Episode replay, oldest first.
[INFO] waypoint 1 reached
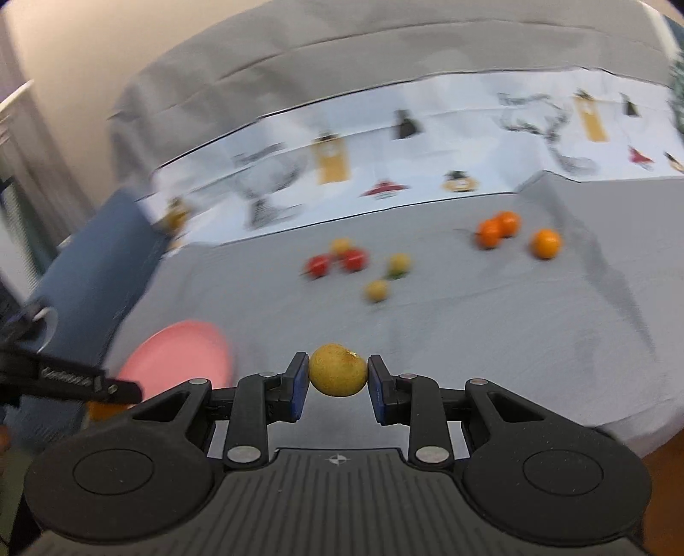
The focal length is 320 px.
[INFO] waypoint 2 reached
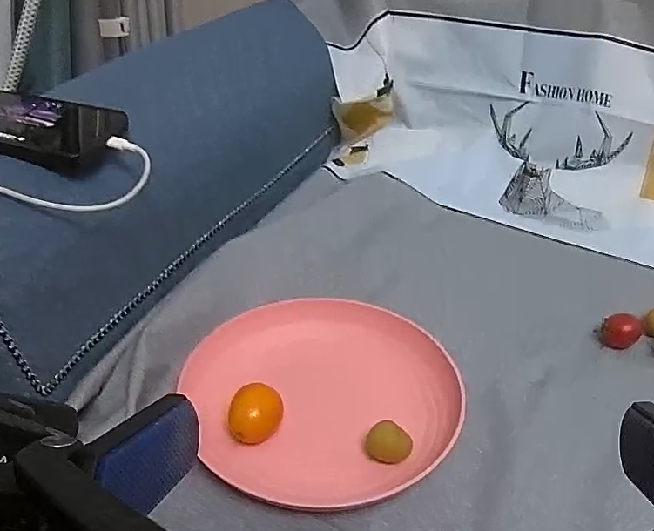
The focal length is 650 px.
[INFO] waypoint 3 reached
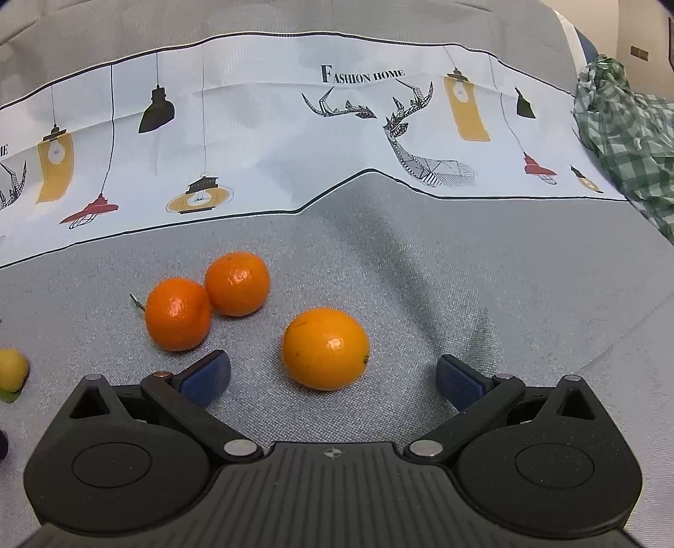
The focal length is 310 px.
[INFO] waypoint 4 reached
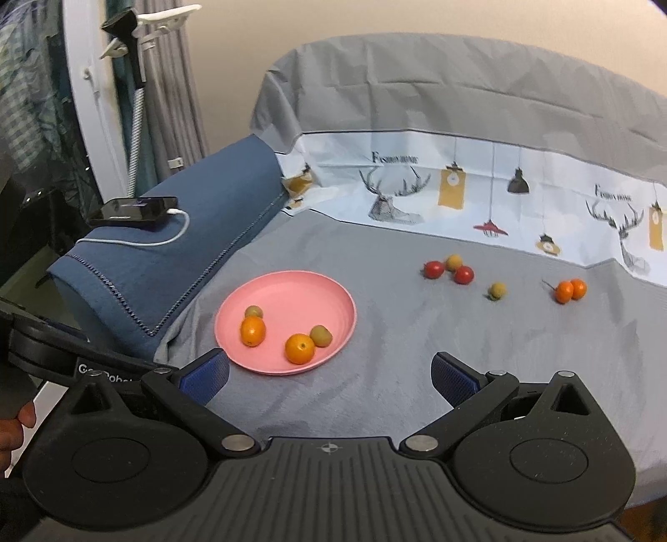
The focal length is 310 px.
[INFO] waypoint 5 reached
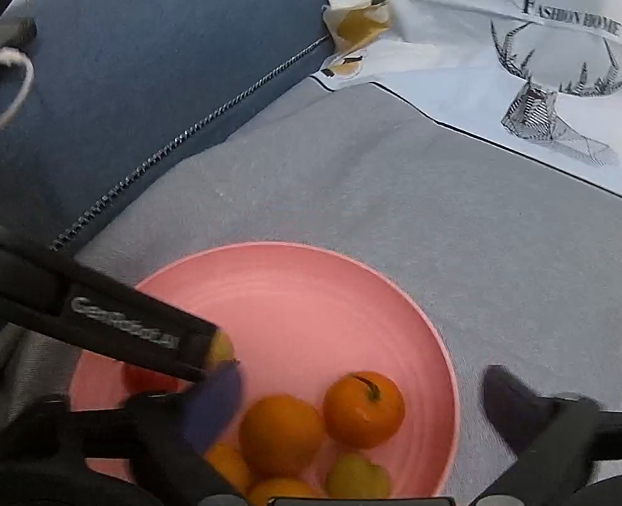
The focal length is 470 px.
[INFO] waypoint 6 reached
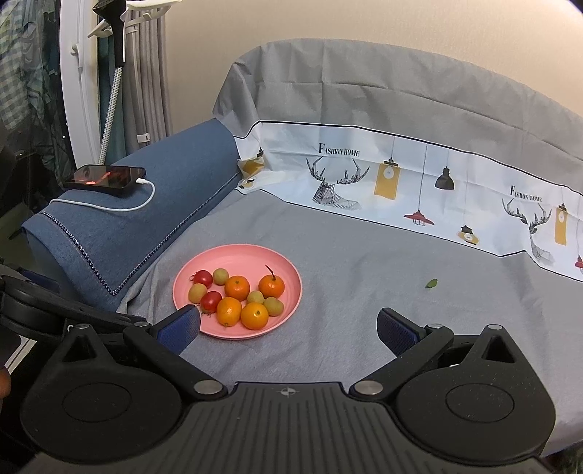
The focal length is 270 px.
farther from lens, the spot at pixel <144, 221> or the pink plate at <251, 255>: pink plate at <251, 255>
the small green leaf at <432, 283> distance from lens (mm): 451
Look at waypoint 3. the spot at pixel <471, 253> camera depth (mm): 210
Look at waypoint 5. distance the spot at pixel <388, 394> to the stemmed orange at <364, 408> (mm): 14
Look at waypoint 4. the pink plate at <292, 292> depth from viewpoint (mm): 489
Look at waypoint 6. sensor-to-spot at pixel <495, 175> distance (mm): 608
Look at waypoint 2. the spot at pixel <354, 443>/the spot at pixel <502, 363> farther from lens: spot at pixel <502, 363>
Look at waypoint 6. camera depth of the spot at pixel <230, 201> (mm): 651
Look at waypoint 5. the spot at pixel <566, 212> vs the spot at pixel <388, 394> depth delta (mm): 126
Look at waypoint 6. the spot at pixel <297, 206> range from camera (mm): 656
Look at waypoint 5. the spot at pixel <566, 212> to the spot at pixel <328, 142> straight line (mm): 207
